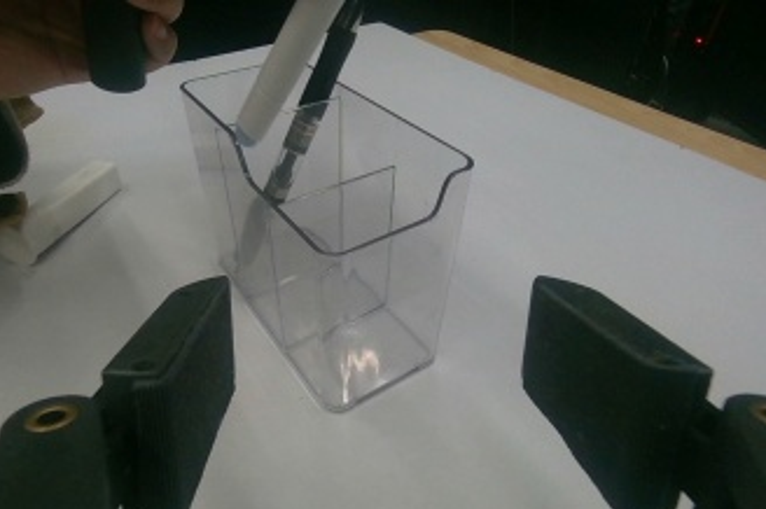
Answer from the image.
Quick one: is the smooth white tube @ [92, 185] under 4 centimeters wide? yes
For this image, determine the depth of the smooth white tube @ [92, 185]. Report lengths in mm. around 324 millimeters
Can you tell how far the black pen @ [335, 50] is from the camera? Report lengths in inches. around 8.4 inches
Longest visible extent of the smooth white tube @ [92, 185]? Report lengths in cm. around 9.0 centimeters
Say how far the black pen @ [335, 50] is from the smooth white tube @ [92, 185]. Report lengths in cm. around 19.2 centimeters
